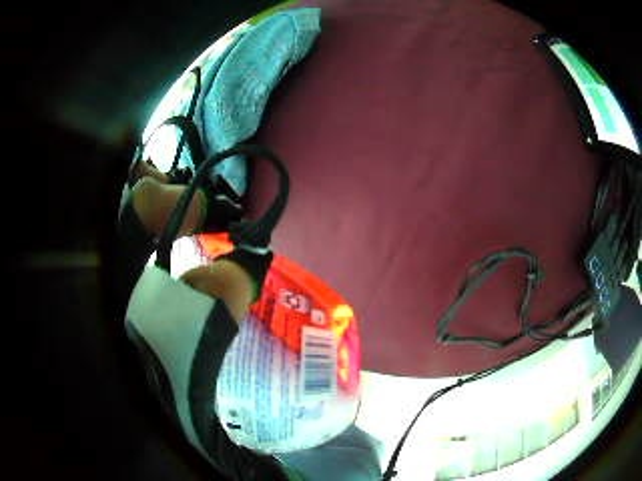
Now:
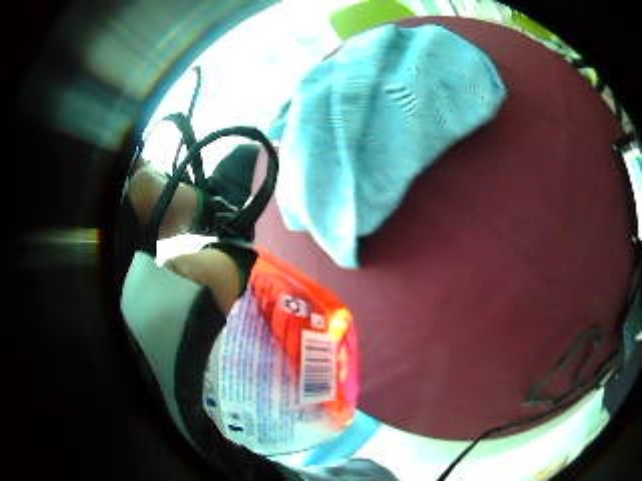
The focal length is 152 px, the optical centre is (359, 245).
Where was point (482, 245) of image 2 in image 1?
[313, 169]
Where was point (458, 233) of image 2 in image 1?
[294, 167]
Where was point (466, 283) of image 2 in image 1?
[315, 208]
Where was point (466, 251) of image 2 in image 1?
[304, 180]
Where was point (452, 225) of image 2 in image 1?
[288, 162]
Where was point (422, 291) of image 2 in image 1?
[291, 226]
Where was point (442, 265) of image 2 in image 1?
[293, 199]
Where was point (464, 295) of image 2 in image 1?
[318, 219]
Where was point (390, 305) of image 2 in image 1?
[281, 245]
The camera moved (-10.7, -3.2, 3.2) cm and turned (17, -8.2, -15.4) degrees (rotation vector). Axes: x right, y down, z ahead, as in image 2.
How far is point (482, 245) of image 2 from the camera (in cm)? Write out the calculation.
Match in image 1: (313, 169)
Lens distortion: too large to triangulate
Depth by eye ≈ 10.1 cm
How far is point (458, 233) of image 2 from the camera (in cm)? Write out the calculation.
Match in image 1: (294, 167)
Lens distortion: too large to triangulate
Depth by eye ≈ 11.2 cm
